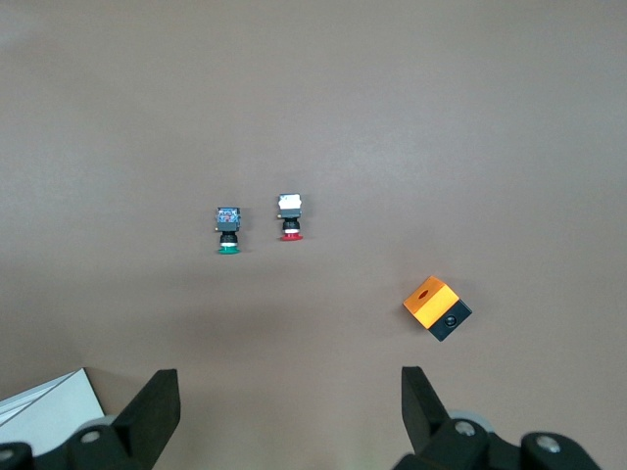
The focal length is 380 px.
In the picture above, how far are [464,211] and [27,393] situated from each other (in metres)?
0.829

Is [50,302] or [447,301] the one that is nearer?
[447,301]

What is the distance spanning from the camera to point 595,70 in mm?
639

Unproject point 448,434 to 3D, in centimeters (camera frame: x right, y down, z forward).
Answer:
(3.7, 5.5, 10.4)

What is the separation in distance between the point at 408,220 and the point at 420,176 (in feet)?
0.260

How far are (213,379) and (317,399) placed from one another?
0.641 feet

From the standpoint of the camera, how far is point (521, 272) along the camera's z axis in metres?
0.673

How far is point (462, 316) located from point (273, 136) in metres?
0.431

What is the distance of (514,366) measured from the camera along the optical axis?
690mm

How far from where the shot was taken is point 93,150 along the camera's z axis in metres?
0.649

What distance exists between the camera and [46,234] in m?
0.662

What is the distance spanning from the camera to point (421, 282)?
674mm

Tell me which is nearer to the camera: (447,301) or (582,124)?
(447,301)

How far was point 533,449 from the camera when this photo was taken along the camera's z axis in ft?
0.309

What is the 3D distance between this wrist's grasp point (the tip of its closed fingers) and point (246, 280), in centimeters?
52.1

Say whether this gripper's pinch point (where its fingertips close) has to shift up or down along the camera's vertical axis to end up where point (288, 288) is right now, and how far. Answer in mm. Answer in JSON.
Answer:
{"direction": "down", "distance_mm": 32}

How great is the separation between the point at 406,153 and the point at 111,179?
1.683ft

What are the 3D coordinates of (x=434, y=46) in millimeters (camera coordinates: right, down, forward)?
(200, -321, 635)

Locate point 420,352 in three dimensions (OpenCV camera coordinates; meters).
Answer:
(0.191, 0.210, 0.686)

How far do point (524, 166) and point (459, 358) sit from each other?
36.0 cm

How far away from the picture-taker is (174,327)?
679mm

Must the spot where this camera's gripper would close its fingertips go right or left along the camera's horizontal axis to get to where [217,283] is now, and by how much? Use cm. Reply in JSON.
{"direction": "left", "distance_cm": 16.2}

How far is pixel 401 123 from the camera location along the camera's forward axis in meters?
0.648

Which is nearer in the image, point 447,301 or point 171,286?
point 447,301

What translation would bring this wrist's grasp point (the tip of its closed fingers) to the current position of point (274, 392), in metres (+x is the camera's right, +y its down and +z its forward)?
(-0.064, 0.225, 0.528)
